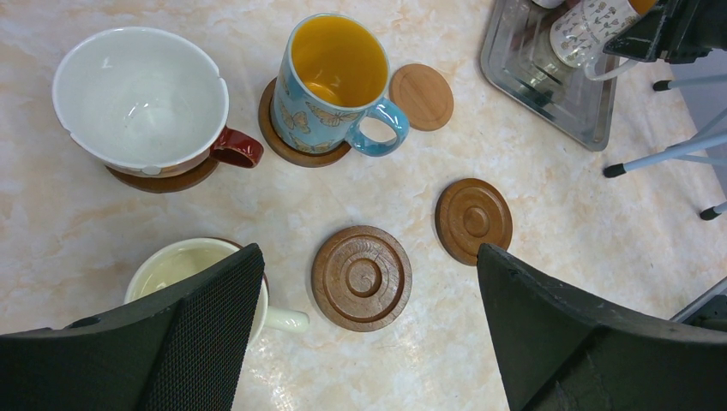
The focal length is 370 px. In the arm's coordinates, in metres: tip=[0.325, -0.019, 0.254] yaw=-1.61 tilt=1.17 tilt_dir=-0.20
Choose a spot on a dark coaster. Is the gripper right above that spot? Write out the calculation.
Dark coaster: pixel (362, 269)
Where the gripper would land: (286, 285)
Offset right in the picture ≈ 0.077 m
Offset up in the picture ≈ 0.017 m
Picture right, in the arm's axes = (cos(yaw), sin(yaw)) = (cos(-1.61), sin(-1.61)) = (-0.039, -0.999)
Picture up, in the arm's axes = (-sin(yaw), cos(yaw)) = (0.999, -0.039)
Move = offset right × picture right + offset up × picture up = 0.077 × (-0.039, -0.999) + 0.017 × (0.999, -0.039) = (0.014, -0.078) m
Target = tip + move = (0.325, -0.019) + (0.014, -0.078) = (0.339, -0.097) m
Length of the move = √(0.014² + (-0.078)²) = 0.079 m
Lined up (within 0.02 m)? 0.079 ≥ 0.02, so no
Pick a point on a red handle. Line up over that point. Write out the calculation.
Red handle: pixel (236, 147)
Where the gripper would land: (286, 285)
Offset right in the picture ≈ -0.058 m
Offset up in the picture ≈ 0.100 m
Picture right, in the arm's axes = (cos(yaw), sin(yaw)) = (cos(-1.61), sin(-1.61)) = (-0.039, -0.999)
Picture up, in the arm's axes = (-sin(yaw), cos(yaw)) = (0.999, -0.039)
Move = offset right × picture right + offset up × picture up = -0.058 × (-0.039, -0.999) + 0.100 × (0.999, -0.039) = (0.102, 0.054) m
Target = tip + move = (0.325, -0.019) + (0.102, 0.054) = (0.427, 0.035) m
Length of the move = √(0.102² + 0.054²) = 0.115 m
Lined up already (within 0.02 m)? 0.115 ≥ 0.02, so no
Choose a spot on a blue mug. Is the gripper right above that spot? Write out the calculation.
Blue mug: pixel (332, 83)
Where the gripper would land: (286, 285)
Offset right in the picture ≈ 0.028 m
Offset up in the picture ≈ 0.205 m
Picture right, in the arm's axes = (cos(yaw), sin(yaw)) = (cos(-1.61), sin(-1.61)) = (-0.039, -0.999)
Picture up, in the arm's axes = (-sin(yaw), cos(yaw)) = (0.999, -0.039)
Move = offset right × picture right + offset up × picture up = 0.028 × (-0.039, -0.999) + 0.205 × (0.999, -0.039) = (0.204, -0.036) m
Target = tip + move = (0.325, -0.019) + (0.204, -0.036) = (0.529, -0.055) m
Length of the move = √(0.204² + (-0.036)²) = 0.207 m
Lined up (within 0.02 m)? 0.207 ≥ 0.02, so no
